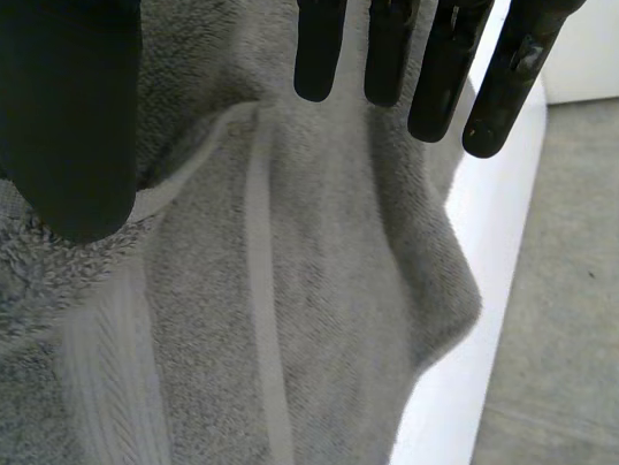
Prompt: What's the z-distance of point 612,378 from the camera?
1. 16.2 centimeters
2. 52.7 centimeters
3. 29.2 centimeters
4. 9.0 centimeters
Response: 2

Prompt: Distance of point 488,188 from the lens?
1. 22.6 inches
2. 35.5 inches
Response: 1

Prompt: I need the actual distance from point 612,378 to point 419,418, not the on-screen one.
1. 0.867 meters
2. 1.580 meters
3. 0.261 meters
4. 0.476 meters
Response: 3

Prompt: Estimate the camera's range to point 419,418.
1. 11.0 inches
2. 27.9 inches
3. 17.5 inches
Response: 3

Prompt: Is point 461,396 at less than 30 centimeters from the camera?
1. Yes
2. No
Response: 2

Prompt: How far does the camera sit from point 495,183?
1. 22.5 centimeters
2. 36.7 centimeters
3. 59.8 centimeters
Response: 3

